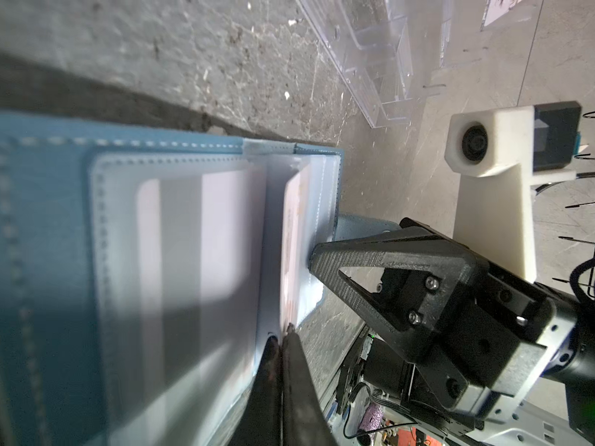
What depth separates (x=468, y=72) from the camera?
602mm

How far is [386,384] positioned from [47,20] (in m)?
0.457

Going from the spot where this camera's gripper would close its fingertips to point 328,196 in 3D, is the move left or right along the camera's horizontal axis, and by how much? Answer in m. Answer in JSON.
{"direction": "right", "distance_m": 0.024}

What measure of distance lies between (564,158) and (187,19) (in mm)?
171

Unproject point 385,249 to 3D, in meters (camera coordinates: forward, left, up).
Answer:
(0.139, -0.047, -0.013)

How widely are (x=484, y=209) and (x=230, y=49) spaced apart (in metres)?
0.156

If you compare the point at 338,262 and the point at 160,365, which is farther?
the point at 338,262

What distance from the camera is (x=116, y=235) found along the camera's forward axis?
0.050m

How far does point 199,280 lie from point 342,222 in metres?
0.115

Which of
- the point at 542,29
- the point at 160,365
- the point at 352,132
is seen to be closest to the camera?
the point at 160,365

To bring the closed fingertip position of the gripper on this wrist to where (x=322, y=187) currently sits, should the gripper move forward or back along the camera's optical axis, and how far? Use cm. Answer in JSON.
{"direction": "forward", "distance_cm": 4.2}

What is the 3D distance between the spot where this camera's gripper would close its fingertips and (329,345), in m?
0.186

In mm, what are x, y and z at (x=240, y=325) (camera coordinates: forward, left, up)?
(98, 23, -37)

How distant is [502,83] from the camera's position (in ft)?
1.891

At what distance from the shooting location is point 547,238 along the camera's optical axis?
1.826ft

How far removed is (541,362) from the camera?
0.121 meters

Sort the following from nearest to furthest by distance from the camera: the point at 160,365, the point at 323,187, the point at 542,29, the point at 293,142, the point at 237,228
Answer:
1. the point at 160,365
2. the point at 237,228
3. the point at 293,142
4. the point at 323,187
5. the point at 542,29

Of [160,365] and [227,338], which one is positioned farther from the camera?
[227,338]

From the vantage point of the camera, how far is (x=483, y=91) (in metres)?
0.593

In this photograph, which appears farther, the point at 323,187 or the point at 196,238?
the point at 323,187

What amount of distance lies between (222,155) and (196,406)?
7.7 centimetres

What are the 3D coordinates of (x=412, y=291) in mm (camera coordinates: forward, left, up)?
(150, -66, -36)

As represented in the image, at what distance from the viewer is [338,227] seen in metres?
0.170

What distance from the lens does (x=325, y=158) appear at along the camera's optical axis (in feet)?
0.440

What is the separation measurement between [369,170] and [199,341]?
226mm

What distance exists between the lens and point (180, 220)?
0.063 metres

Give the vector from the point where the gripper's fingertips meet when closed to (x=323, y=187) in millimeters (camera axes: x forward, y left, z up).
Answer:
(43, -20, 66)
